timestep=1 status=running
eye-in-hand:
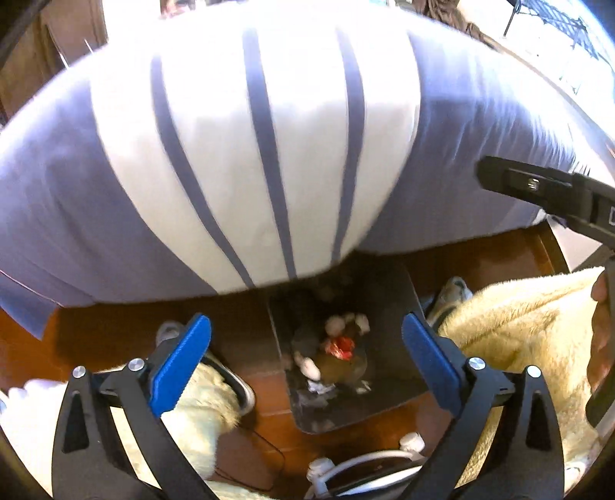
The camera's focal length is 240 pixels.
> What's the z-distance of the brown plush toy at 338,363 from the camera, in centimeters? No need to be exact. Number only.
39
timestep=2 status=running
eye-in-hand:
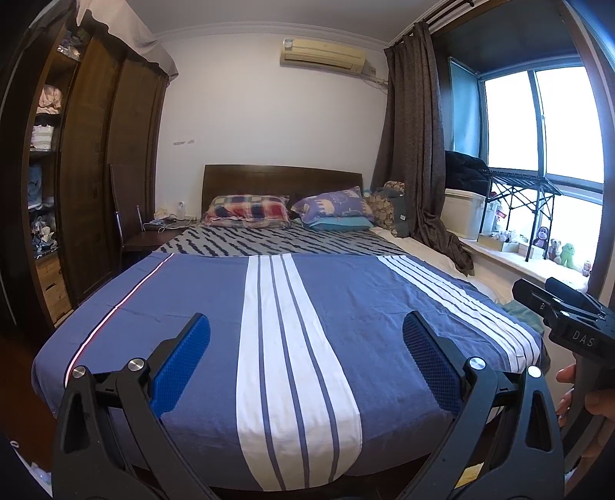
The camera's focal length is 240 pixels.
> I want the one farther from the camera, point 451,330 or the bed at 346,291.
bed at 346,291
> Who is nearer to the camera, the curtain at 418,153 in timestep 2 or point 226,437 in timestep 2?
point 226,437 in timestep 2
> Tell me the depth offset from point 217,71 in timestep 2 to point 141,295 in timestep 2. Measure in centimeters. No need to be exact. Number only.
-112
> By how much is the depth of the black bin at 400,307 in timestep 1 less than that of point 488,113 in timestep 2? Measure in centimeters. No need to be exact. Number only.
119
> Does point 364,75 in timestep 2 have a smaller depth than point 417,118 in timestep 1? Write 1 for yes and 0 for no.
0
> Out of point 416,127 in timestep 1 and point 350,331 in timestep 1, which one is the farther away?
point 350,331 in timestep 1
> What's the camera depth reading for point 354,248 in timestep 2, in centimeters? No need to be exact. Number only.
141
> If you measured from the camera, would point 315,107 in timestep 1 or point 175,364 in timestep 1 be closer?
point 175,364 in timestep 1
